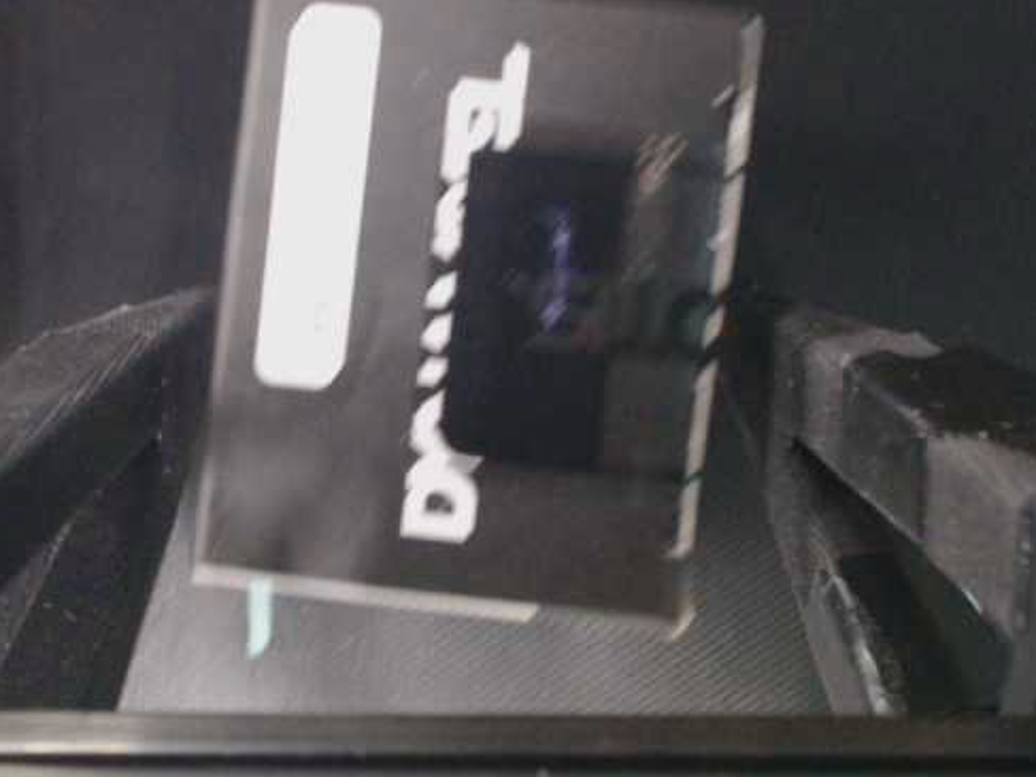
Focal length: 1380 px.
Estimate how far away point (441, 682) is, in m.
0.188
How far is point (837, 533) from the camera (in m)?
0.128
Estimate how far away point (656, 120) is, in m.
0.133
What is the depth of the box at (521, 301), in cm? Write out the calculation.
True span: about 4.8 cm
Endpoints: (226, 268), (719, 324)
Apparent span = sqrt((719 - 226)^2 + (324 - 268)^2) = 496 px
Depth = focal length * true span / apparent span = 1380 * 4.8 / 496 = 13.4 cm
